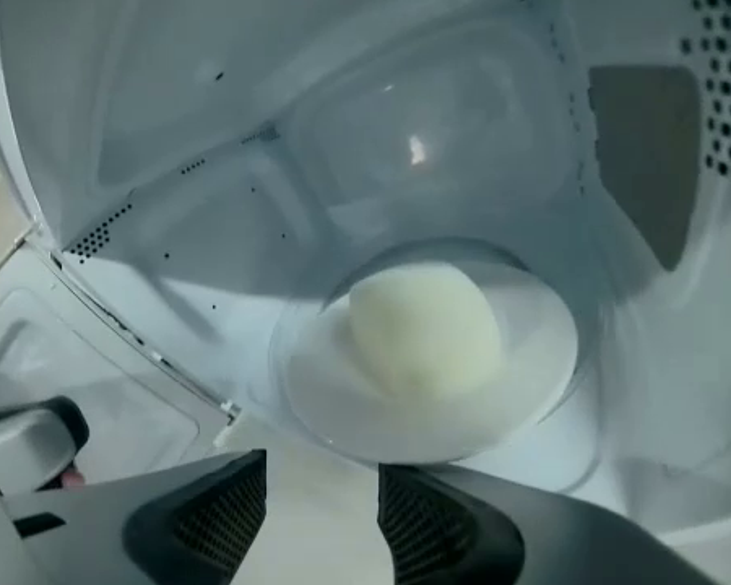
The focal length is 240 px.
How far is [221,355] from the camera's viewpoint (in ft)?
0.627

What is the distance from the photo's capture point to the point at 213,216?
203mm

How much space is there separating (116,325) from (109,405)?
0.068 metres

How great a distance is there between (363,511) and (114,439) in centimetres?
20.8

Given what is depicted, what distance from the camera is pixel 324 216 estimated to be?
31.7 cm

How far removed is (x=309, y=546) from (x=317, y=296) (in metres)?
0.218

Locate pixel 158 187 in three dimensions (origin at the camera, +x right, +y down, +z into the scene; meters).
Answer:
(-0.161, -0.092, 0.152)

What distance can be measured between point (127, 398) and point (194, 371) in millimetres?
62

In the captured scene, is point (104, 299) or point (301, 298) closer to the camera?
point (104, 299)

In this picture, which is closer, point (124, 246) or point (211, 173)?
point (124, 246)

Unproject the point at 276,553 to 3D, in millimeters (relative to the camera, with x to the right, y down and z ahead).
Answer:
(-57, 183, 108)

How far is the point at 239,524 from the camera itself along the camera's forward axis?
0.062 meters

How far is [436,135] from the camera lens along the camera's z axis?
22.1 centimetres

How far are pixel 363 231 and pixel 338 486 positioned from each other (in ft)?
0.864

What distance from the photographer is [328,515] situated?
0.124m

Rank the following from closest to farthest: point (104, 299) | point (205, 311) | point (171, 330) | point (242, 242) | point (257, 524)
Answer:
point (257, 524) → point (104, 299) → point (171, 330) → point (205, 311) → point (242, 242)

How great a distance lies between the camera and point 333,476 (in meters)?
0.146

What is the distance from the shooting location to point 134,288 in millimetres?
135

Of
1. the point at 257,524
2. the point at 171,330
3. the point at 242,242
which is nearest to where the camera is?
the point at 257,524

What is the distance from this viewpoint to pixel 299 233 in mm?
303

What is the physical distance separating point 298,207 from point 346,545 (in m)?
0.338

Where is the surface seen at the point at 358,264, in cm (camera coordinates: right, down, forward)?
(-0.8, -3.1, 27.2)

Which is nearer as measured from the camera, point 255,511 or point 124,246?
point 255,511
